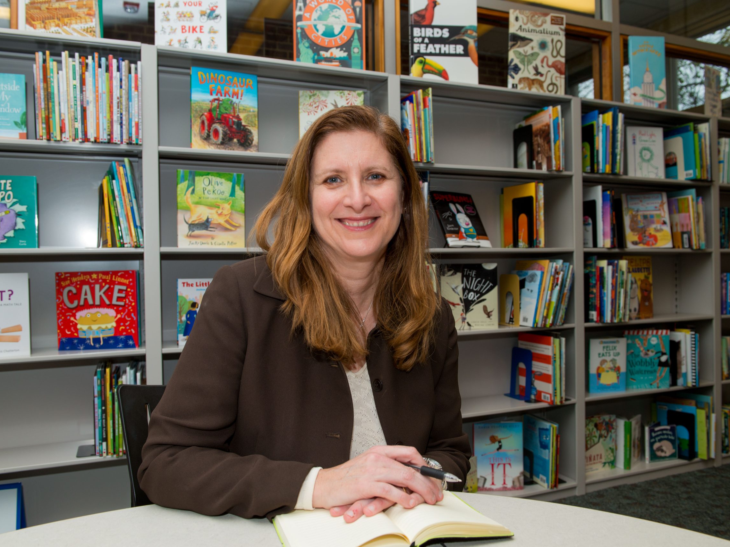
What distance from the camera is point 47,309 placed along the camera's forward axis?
86.8 inches

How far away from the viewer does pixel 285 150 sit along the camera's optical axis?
259 cm

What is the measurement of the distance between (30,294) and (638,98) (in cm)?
343

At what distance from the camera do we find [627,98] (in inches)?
121

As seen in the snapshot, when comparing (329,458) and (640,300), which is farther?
(640,300)

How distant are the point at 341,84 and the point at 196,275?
4.05ft

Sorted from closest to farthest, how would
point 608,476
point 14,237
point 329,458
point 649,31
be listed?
1. point 329,458
2. point 14,237
3. point 608,476
4. point 649,31

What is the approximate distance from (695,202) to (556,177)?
3.25 feet

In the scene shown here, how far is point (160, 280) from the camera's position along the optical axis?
2.03 m

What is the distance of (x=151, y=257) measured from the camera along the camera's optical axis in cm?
202

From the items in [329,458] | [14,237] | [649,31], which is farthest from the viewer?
[649,31]

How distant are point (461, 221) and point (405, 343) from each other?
1555mm

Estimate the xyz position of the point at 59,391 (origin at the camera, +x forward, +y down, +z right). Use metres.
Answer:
(2.24, 0.53, -1.38)

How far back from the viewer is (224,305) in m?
1.08

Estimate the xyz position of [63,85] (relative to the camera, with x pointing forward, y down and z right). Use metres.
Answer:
(1.91, -0.72, -1.16)

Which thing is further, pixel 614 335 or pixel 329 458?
pixel 614 335

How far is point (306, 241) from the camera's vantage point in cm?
121

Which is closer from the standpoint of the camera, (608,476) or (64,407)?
(64,407)

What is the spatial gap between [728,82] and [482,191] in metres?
2.31

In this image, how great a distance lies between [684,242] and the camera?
9.92ft

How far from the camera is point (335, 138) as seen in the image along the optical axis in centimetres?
120

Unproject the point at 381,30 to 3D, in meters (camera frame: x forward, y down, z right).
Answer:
(2.66, -1.32, 0.09)

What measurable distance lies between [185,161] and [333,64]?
84cm
